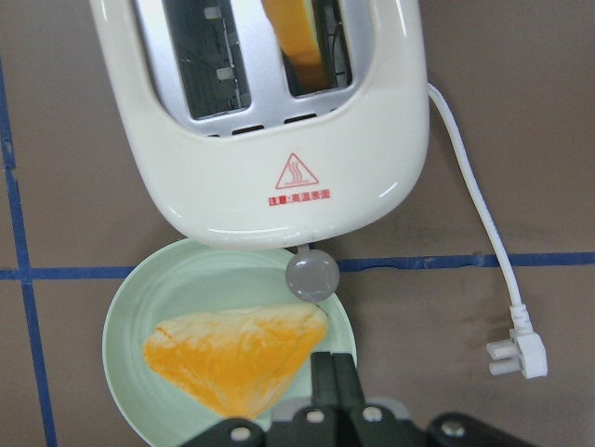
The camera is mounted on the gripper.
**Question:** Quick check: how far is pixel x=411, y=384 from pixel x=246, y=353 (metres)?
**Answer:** Somewhere around 0.14 metres.

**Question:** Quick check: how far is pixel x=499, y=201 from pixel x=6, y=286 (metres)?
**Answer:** Somewhere around 0.40 metres.

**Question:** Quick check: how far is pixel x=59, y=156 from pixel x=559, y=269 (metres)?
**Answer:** Somewhere around 0.40 metres.

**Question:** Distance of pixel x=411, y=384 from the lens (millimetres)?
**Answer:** It's roughly 349 millimetres from the lens.

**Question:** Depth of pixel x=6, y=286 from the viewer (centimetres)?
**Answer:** Roughly 36 centimetres.

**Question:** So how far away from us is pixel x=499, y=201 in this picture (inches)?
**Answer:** 13 inches or so.

